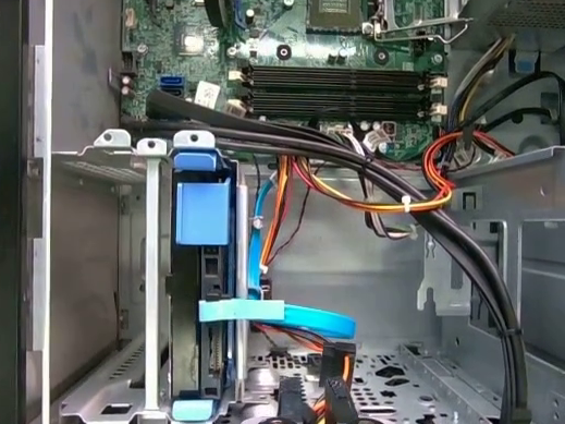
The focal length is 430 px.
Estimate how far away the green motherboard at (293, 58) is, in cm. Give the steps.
True size ≈ 24.3 cm
Endpoints: (123, 56), (446, 60)
Size in the image = √((446 - 123)² + (60 - 56)²) = 323 px
Depth = focal length · true size / size in the image = 430 · 24.3 / 323 = 32.3 cm
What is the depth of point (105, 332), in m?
0.29
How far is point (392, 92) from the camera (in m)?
0.33
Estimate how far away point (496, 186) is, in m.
0.26
